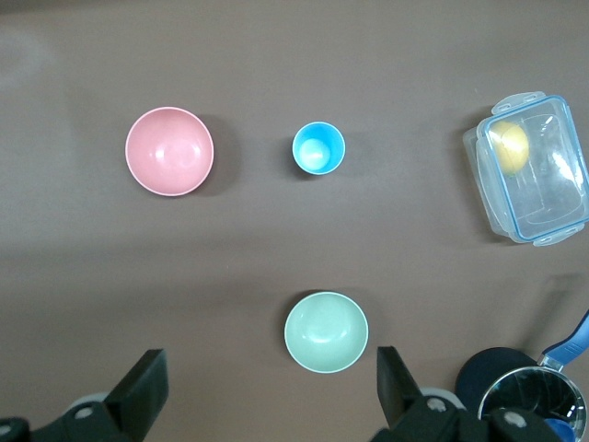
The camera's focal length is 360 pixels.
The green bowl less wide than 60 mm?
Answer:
no
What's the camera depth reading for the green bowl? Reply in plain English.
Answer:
617 mm.
